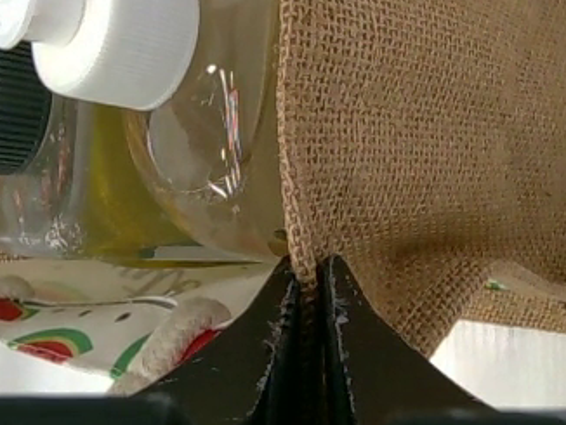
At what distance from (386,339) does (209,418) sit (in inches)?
1.43

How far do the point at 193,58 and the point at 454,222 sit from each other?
0.072 meters

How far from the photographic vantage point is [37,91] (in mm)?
153

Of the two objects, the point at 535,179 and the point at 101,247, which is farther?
the point at 535,179

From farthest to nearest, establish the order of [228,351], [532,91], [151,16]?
[532,91] > [151,16] > [228,351]

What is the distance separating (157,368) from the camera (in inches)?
6.47

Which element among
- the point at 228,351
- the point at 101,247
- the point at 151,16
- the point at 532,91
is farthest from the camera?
the point at 532,91

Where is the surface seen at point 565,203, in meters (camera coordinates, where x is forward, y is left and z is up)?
(0.208, -0.089, 0.003)

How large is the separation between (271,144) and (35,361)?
434 mm

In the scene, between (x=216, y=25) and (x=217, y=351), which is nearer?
(x=217, y=351)

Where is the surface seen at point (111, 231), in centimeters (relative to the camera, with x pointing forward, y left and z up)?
(16.0, 3.9, -0.4)

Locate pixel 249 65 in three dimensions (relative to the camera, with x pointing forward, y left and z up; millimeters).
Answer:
(131, 6, 29)

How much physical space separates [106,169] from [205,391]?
0.282ft

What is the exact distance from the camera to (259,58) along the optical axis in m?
0.131

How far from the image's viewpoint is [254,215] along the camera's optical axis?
144 millimetres

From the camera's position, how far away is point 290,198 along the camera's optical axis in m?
0.122

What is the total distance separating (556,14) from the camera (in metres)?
0.207

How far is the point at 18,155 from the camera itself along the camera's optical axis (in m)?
0.159

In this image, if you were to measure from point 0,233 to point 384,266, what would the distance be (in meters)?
0.097

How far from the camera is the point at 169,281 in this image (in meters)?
0.203

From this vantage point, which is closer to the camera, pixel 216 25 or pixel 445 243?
pixel 216 25

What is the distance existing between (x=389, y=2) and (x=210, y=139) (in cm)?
4.7

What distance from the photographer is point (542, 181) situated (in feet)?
0.640
